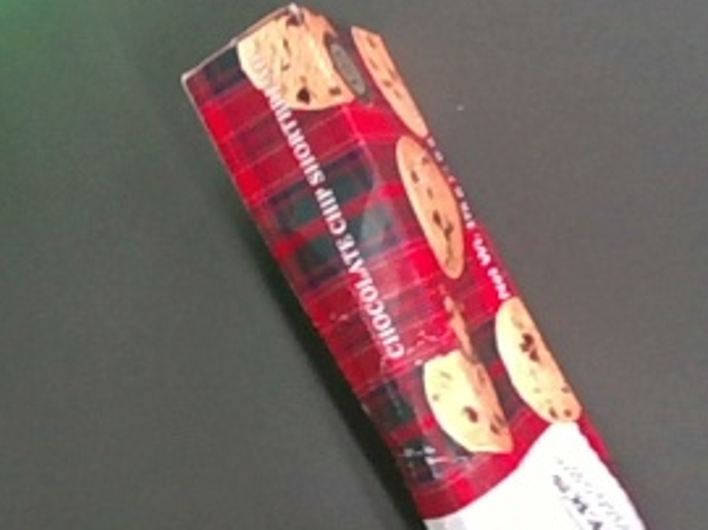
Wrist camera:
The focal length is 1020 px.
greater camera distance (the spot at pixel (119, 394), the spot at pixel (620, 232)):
the spot at pixel (119, 394)
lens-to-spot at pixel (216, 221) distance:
381 mm
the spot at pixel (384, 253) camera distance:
276 mm
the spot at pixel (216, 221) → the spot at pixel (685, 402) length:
180 mm
